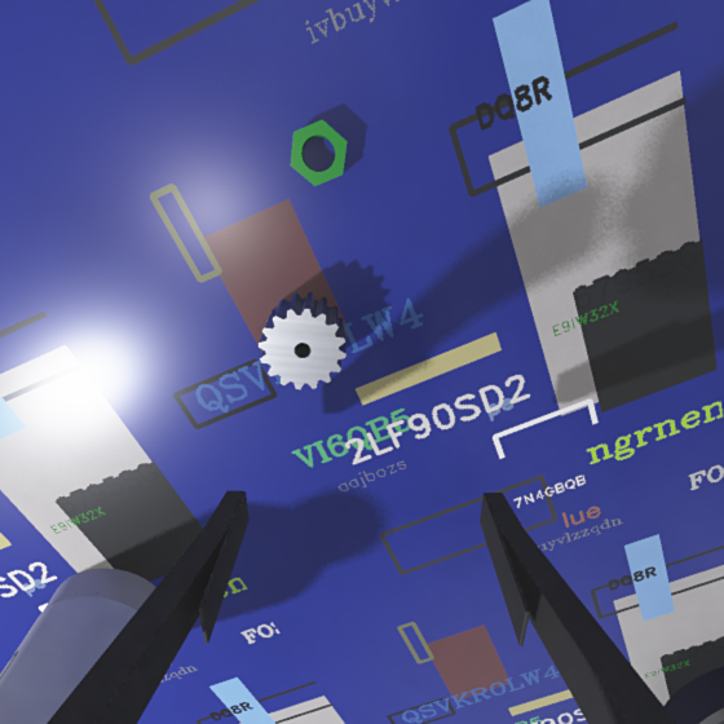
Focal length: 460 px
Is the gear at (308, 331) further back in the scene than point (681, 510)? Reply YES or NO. NO
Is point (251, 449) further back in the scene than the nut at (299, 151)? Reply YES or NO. YES
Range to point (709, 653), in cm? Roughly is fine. 25 cm
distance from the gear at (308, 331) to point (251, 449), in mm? 67 mm
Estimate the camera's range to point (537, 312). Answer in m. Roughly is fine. 0.17 m
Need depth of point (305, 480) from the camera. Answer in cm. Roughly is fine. 19 cm
